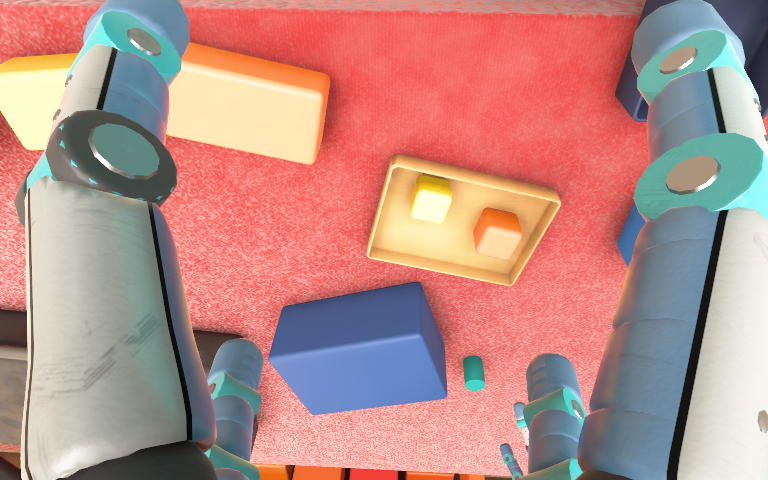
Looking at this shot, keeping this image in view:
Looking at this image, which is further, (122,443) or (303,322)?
(303,322)

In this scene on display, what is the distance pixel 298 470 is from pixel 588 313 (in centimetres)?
183.8

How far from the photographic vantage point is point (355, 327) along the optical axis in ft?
2.266

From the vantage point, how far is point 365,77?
523 millimetres

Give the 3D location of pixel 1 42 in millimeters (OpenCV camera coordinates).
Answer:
(-422, -218, 517)

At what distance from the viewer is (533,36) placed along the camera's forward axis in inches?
19.14

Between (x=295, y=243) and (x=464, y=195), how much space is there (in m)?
0.256

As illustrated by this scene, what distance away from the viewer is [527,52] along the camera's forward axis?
49.7cm

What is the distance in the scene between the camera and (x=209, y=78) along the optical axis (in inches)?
18.51

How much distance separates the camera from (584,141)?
0.561 m

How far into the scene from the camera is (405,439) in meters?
1.064

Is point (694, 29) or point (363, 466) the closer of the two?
point (694, 29)

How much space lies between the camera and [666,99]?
0.072 meters

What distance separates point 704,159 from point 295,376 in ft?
2.365

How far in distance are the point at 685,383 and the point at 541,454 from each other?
0.084 m

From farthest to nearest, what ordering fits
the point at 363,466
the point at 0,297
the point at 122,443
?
the point at 363,466
the point at 0,297
the point at 122,443

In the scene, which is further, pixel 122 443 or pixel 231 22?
pixel 231 22

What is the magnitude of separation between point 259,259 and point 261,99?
0.978ft

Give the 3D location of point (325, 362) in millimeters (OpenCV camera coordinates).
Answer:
(-87, 181, 694)

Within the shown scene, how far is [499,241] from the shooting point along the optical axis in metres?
0.597

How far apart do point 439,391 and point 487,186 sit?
0.342 m

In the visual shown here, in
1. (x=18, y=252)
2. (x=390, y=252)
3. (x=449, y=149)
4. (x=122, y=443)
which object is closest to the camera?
(x=122, y=443)

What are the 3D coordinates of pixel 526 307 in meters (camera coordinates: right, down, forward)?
(0.230, 0.109, 0.757)
